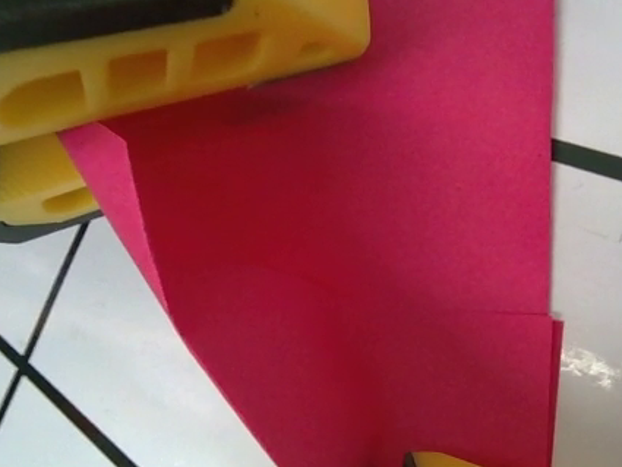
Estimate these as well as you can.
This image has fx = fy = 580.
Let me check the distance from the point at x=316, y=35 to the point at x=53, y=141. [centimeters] That's roughly 4.4 centimeters.
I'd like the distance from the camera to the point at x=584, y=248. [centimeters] About 9.3 centimeters from the camera.
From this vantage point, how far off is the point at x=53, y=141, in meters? Its depth is about 0.093 meters.
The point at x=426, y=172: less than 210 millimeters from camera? Yes.
